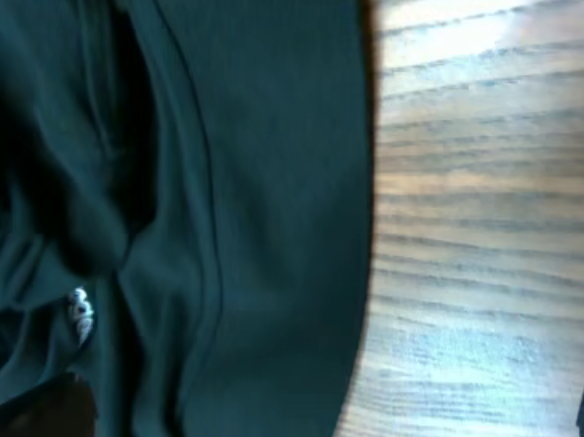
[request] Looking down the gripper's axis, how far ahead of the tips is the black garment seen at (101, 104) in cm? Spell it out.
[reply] Eight centimetres.
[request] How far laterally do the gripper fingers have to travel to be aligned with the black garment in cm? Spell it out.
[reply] Seven centimetres to the left.
